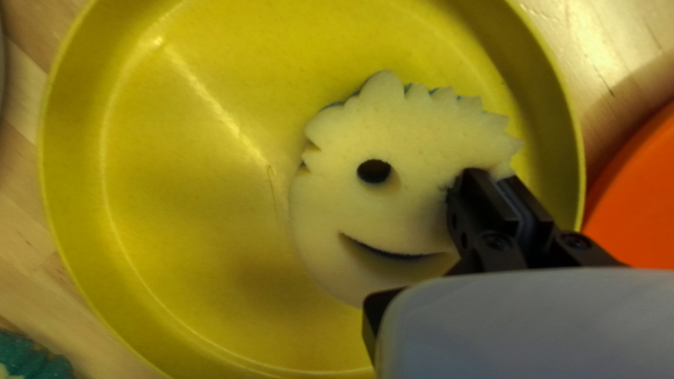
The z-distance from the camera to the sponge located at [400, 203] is 15.4 centimeters.
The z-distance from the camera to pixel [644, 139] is 17.4 centimeters.
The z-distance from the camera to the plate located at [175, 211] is 19.8 centimeters.
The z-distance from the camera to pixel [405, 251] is 16.2 centimeters.
